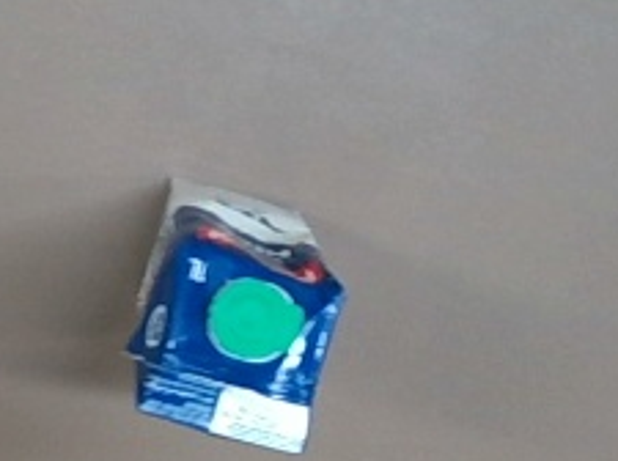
What depth does the camera see the green cap near (251, 316) at?
(A) 41.9 cm
(B) 29.7 cm
(C) 58.9 cm
A
How wide should I open the fingers to get around the green cap near (251, 316)?
(A) 2.0 cm
(B) 6.6 cm
(C) 3.7 cm
(D) 12.0 cm
C
